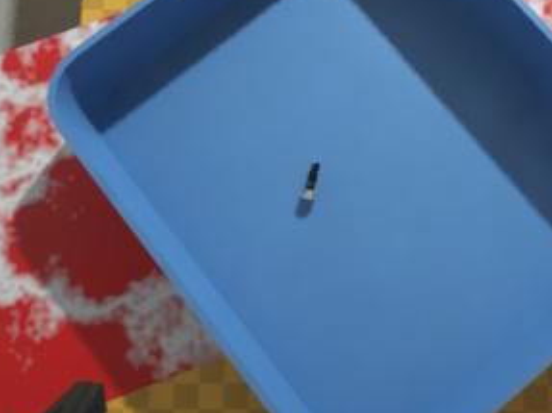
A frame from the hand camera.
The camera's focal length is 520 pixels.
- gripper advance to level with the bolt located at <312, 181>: 9 in
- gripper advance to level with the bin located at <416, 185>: 9 in
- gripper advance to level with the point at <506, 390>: 5 in
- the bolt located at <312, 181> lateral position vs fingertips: 1 in to the left
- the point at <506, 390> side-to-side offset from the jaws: 3 in to the right
